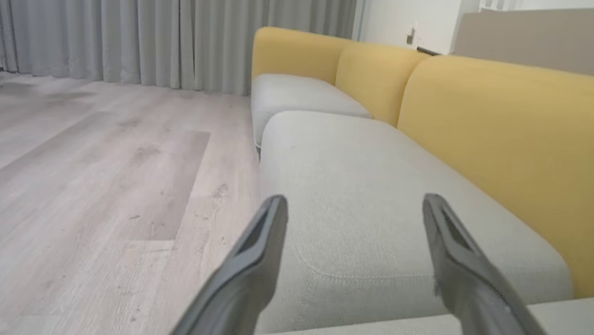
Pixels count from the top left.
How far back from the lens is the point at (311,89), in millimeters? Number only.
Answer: 2075
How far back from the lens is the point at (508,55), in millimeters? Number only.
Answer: 1293
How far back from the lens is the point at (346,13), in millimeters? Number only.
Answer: 3393
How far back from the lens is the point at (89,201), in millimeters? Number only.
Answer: 1318
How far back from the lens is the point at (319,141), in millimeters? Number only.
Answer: 1050
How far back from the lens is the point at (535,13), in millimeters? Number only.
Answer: 1169
